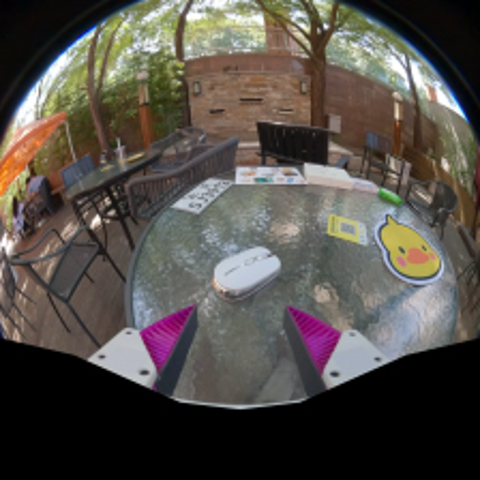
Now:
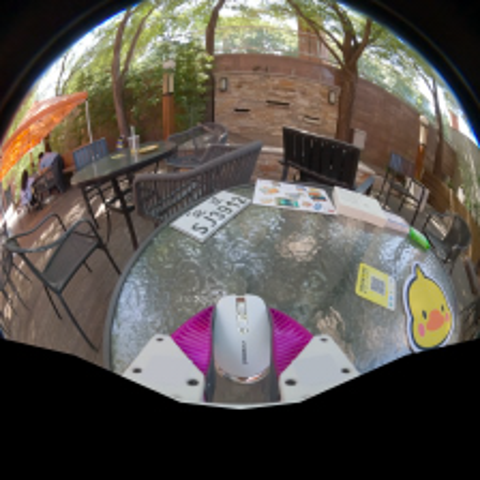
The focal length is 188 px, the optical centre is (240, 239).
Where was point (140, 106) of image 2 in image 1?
[118, 119]
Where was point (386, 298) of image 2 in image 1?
[357, 237]
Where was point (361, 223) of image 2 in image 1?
[331, 190]
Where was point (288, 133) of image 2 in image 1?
[261, 127]
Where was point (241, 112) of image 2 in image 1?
[216, 113]
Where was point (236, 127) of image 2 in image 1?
[213, 128]
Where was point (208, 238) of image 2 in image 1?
[203, 212]
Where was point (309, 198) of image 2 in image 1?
[282, 175]
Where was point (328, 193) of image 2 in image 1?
[299, 170]
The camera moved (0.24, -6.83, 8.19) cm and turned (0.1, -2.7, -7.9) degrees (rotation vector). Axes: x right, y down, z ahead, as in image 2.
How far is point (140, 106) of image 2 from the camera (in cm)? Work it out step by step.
Match in image 1: (118, 119)
Lens distortion: too large to triangulate
Depth ≈ 265.6 cm
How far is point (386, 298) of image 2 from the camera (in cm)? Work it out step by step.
Match in image 1: (357, 237)
Lens distortion: too large to triangulate
Depth ≈ 22.5 cm
